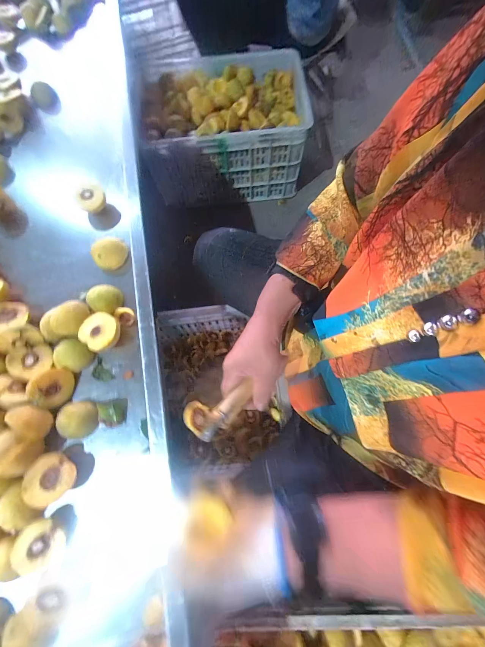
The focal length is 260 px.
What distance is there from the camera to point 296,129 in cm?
73.1

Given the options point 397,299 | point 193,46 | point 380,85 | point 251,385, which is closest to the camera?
point 397,299

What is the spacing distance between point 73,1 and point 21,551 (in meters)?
1.208

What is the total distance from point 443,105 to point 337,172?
12.5 centimetres

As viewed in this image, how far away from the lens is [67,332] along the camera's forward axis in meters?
0.423

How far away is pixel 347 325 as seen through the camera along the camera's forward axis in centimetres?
27.5

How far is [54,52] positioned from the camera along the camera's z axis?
726 mm

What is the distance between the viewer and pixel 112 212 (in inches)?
21.13

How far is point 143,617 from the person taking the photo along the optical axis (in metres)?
0.335

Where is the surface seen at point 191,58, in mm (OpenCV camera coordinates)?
(-158, -817, 816)

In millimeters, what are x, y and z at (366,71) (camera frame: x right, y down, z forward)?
(513, -1043, 1097)

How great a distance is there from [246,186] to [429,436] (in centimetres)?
92.2

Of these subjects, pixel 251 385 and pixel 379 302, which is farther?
pixel 251 385

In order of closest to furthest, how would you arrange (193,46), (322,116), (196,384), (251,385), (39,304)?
(251,385) → (39,304) → (196,384) → (193,46) → (322,116)

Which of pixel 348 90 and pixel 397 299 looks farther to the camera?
pixel 348 90

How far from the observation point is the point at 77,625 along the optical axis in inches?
13.01

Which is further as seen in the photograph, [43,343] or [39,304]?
[39,304]

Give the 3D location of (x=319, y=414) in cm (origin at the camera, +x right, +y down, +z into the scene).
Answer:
(11.3, 13.3, 38.6)

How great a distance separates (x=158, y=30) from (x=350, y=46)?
67.7 cm

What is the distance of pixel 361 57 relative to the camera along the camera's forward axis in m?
1.060

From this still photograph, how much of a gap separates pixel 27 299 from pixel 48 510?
1.152ft

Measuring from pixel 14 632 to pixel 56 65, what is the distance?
121.6cm

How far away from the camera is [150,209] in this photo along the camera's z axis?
0.983m
